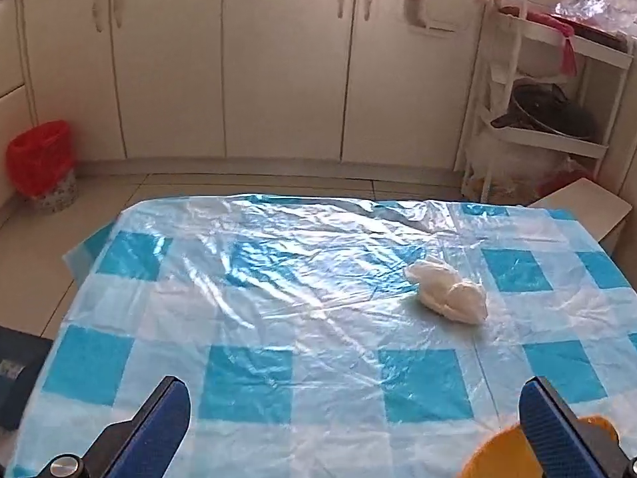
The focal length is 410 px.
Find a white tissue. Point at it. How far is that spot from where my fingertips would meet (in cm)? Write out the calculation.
Where the fingertips would meet: pixel (351, 372), depth ≈ 13.1 cm
White tissue: pixel (446, 293), depth ≈ 29.2 cm
Ahead = object depth - fingertip depth = 29.2 - 13.1 = 16.1 cm
Right of the fingertips ≈ 6.8 cm
Down from the fingertips ≈ -1.5 cm
Distance = √(ahead² + right² + down²) = √(16.1² + 6.8² + (-1.5)²) = 17.5 cm
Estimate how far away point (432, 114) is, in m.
1.143
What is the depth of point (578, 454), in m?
0.074
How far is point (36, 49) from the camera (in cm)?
88.6
